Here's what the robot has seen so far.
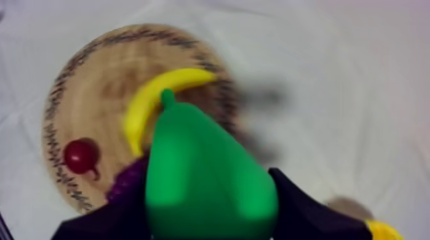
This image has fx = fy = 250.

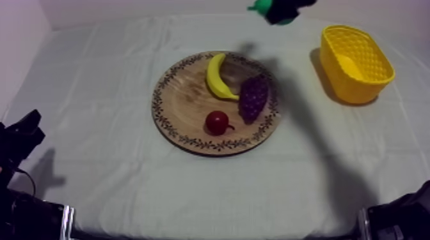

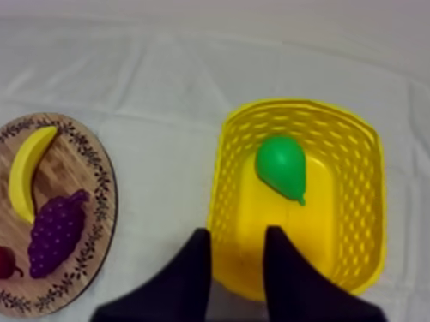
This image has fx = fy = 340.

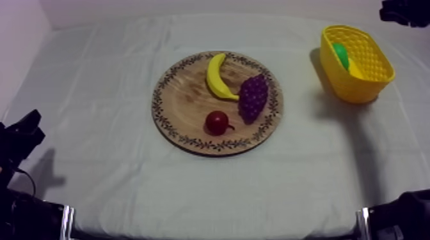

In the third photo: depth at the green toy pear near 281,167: 38 centimeters.
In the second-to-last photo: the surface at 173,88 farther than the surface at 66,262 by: 10 centimeters.
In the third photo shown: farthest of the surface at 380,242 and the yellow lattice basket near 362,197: The yellow lattice basket near 362,197.
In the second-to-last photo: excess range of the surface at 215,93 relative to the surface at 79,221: 9 centimeters.
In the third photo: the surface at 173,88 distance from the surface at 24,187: 26 centimeters.
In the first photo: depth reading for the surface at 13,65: 33 centimeters.
